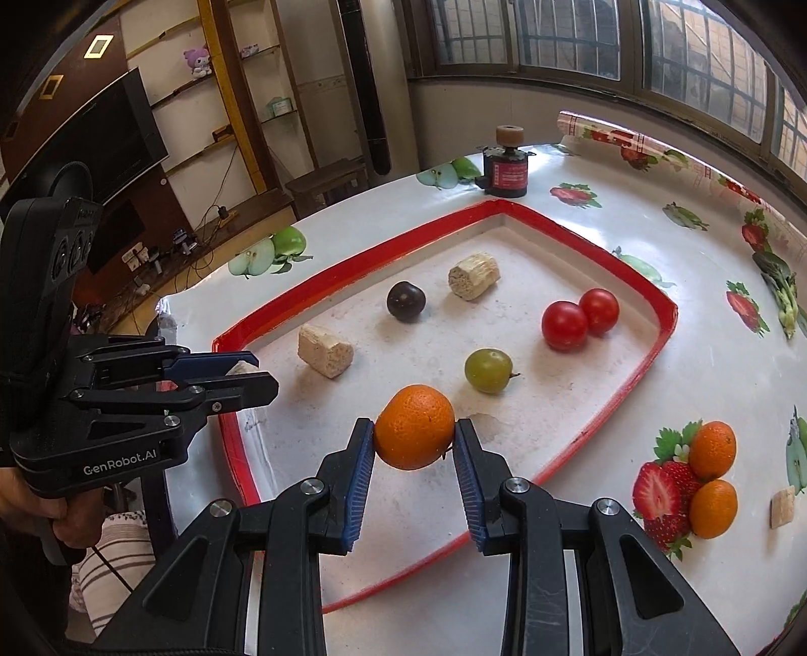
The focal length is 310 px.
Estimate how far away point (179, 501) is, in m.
0.13
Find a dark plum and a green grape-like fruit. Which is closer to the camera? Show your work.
Dark plum: pixel (406, 301), depth ≈ 21.2 cm
Green grape-like fruit: pixel (487, 371), depth ≈ 16.8 cm
Compare the depths: 16.8 < 21.2
Answer: green grape-like fruit
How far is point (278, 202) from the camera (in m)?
1.52
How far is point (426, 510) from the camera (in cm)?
14.4
